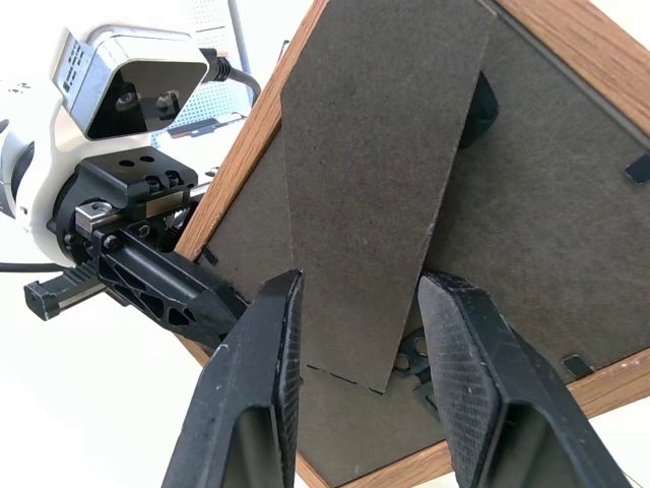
the fold-out stand seen at (376, 183) camera distance = 9.7 centimetres
distance camera to the point at (458, 352) = 7.2 centimetres
depth to the point at (359, 104) = 9.2 centimetres
more distant of the point at (280, 364) / the point at (189, 78) = The point at (189, 78)
the point at (567, 250) depth from viewpoint = 9.1 centimetres
